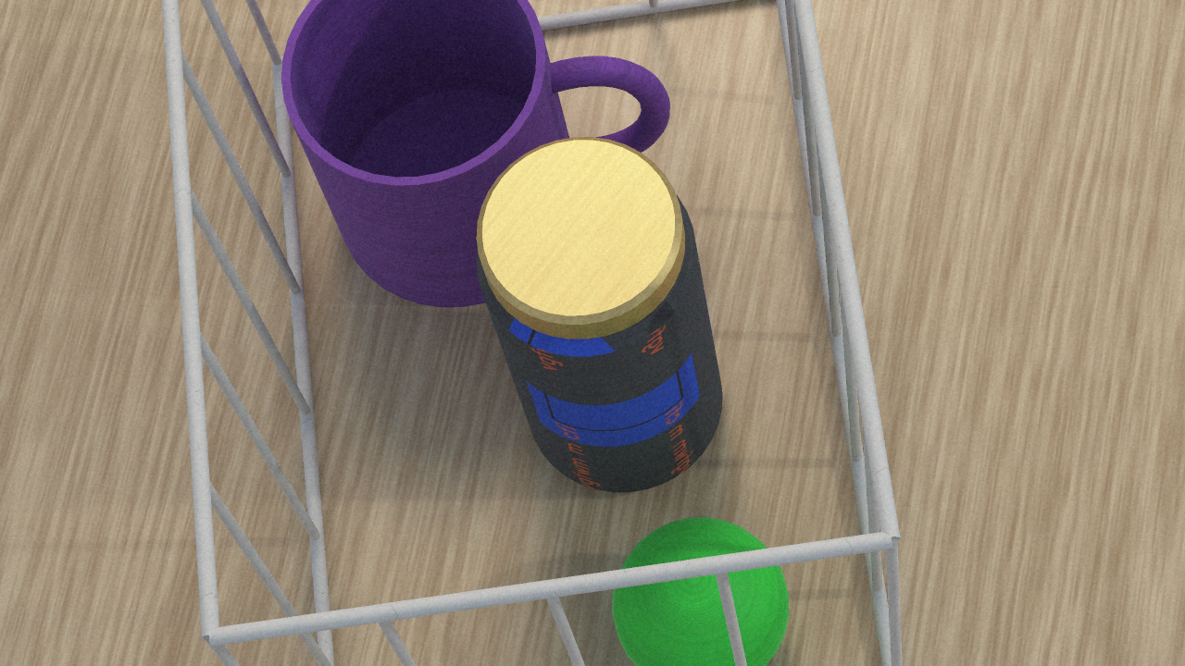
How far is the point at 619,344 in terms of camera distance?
875 mm

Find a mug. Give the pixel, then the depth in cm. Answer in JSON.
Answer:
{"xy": [432, 119], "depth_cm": 105.1}

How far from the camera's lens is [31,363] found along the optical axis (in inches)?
40.73

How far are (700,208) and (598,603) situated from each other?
148mm

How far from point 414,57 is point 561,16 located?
62 mm

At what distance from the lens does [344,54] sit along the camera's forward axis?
100.1cm

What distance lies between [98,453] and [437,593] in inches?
5.19

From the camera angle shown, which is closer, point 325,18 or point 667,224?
point 667,224

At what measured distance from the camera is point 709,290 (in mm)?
1018

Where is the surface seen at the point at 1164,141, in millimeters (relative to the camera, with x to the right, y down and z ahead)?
(199, -66, 1021)

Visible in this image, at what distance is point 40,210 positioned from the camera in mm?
1058

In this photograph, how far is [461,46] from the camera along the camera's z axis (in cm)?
102.4

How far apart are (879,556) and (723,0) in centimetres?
23.2

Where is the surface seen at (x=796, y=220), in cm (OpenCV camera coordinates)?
(7.1, -3.9, 102.4)

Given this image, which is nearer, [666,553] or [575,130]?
[666,553]

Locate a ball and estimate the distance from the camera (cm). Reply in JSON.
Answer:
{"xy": [695, 604], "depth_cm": 91.5}

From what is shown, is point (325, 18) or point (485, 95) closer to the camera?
point (325, 18)

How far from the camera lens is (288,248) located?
1036 mm

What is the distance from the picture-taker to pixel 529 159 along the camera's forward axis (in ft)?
2.891
